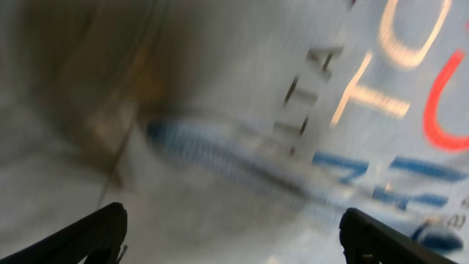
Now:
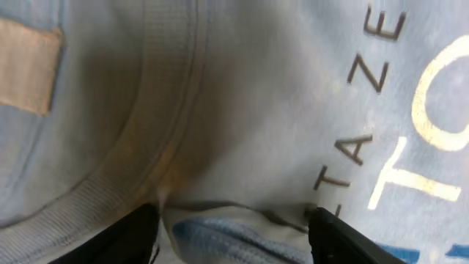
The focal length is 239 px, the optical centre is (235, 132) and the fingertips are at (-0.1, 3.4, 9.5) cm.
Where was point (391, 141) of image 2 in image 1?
[359, 55]
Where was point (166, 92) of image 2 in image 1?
out of view
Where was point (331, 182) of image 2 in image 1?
[301, 95]
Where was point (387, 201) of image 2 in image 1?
[347, 117]
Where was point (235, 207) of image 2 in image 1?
[209, 115]
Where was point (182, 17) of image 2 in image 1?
out of view
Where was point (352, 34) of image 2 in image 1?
out of view
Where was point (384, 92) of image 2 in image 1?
[359, 1]
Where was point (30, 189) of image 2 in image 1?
out of view
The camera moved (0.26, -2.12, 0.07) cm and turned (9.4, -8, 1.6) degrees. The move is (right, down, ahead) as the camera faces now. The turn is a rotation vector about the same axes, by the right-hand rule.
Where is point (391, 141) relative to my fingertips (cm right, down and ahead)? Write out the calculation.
Match in image 1: (359, 55)
Lens distortion: small
With the camera's turn undone = (359, 55) rotated by (-9.4, 8, -1.6) degrees = (397, 88)
Shift in y = 88 − 141 = -53 px
Pixels from centre = 88 − 132 = -44 px
Depth = (focal length × move down − pixels from centre × move ahead) / shift = (239 × (-2.12) − (-44) × 0.07) / (-53) = (-506.68 − (-3.08)) / (-53) = -503.6 / (-53) = 9.5 cm
Right of the camera = (x − centre x) × depth / focal length = (391 − 235) × 9.5 / 239 = 6.2 cm
Down from the camera = (y − centre y) × depth / focal length = (141 − 132) × 9.5 / 239 = 0.4 cm
Offset = (right, down, depth) − fingertips = (6.2, 0.4, 9.5) − (-0.1, 3.4, 9.5) = (6.3, -3.0, 0.0) cm
Between the fingers? no
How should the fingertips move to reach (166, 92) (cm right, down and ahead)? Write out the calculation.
Match in image 1: out of view, so can't triangulate
Depth ≈ 8.4 cm
Right of the camera = (x − centre x) × depth / focal length = (166 − 235) × 8.4 / 239 = -2.4 cm
Down from the camera = (y − centre y) × depth / focal length = (92 − 132) × 8.4 / 239 = -1.4 cm
Offset = (right, down, depth) − fingertips = (-2.4, -1.4, 8.4) − (-0.1, 3.4, 9.5) = (-2.3, -4.8, -1.1) cm
Between the fingers? no
